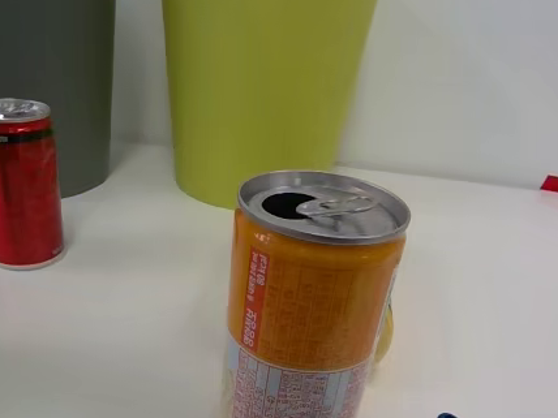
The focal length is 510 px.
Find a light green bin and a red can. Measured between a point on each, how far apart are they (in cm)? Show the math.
Light green bin: at (264, 52), depth ≈ 39.5 cm
Red can: at (14, 182), depth ≈ 32.2 cm
Gap across the image ≈ 19.7 cm
Depth gap = 39.5 − 32.2 = 7.3 cm
Distance = √(gap across the image² + depth gap²) = √(19.7² + 7.3²) = 21.0 cm
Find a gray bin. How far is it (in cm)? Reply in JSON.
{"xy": [20, 33], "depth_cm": 37.3}
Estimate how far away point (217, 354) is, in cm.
29.8
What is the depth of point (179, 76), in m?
0.440
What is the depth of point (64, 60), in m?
0.403
